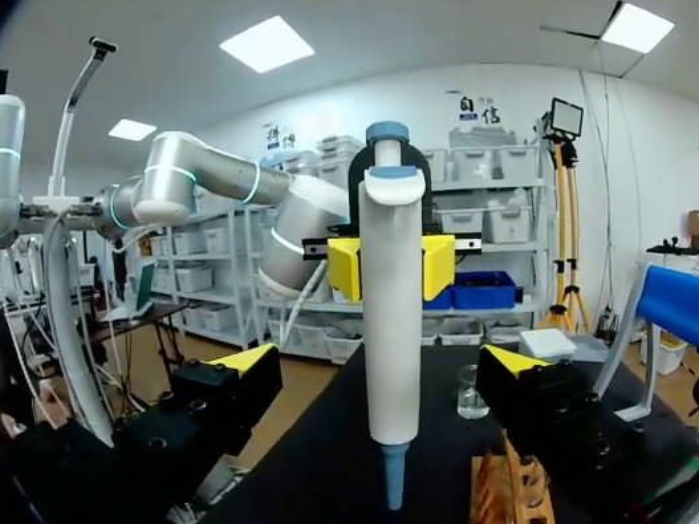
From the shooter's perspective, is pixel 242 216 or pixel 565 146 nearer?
pixel 565 146

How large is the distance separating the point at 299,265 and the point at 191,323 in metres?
3.23

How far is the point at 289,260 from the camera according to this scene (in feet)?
1.22

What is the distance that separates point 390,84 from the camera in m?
2.25

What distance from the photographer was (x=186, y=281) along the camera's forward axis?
275.9 cm

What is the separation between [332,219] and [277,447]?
0.37m

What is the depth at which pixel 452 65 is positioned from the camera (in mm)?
2013

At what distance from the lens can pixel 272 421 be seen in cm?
147.4

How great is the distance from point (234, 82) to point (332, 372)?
9.296 feet

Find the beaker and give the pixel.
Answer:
(471, 395)

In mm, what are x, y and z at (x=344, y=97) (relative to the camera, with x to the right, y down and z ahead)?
(-90, -1618, 2431)

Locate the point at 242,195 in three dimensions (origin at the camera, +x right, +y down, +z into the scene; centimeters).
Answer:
(-25.7, -15.3, 61.6)

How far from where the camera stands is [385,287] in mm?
105

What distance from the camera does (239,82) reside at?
7.352 feet

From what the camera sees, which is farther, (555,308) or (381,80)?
(381,80)

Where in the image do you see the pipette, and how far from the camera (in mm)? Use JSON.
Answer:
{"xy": [389, 273], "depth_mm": 104}

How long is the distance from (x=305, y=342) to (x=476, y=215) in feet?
5.39

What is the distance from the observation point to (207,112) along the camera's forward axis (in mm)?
2721
